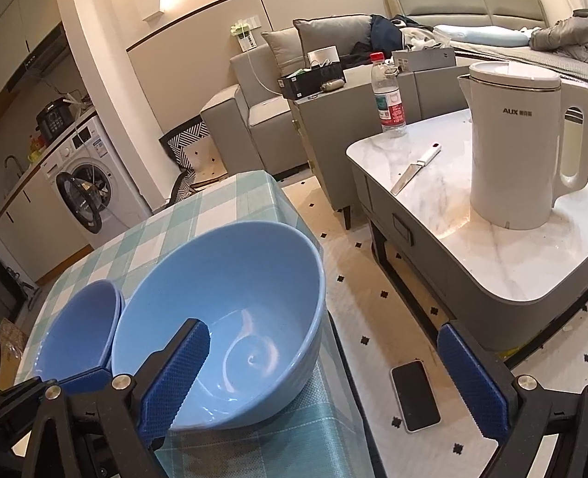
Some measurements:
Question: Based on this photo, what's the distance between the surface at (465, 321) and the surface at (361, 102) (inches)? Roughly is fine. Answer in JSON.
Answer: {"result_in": 24}

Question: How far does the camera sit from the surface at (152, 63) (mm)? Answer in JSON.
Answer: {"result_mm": 1589}

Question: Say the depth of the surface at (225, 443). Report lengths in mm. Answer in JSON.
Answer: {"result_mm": 175}

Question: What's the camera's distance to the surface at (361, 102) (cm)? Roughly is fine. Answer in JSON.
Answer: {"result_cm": 71}

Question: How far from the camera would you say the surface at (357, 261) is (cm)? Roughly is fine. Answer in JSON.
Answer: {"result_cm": 88}

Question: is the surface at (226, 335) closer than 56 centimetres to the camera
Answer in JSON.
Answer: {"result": true}

